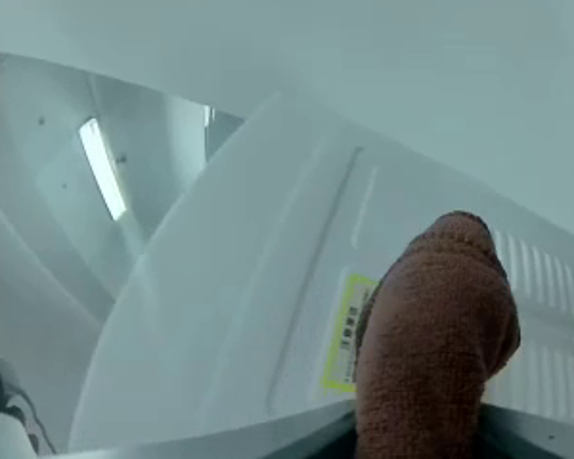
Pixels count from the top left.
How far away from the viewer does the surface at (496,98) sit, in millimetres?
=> approximately 270mm
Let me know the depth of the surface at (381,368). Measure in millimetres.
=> approximately 71mm
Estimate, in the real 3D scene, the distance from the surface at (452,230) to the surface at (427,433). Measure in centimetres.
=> approximately 6.8cm
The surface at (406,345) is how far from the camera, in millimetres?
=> approximately 70mm
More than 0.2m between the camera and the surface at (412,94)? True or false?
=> true
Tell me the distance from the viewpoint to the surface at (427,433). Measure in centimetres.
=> approximately 5.8cm
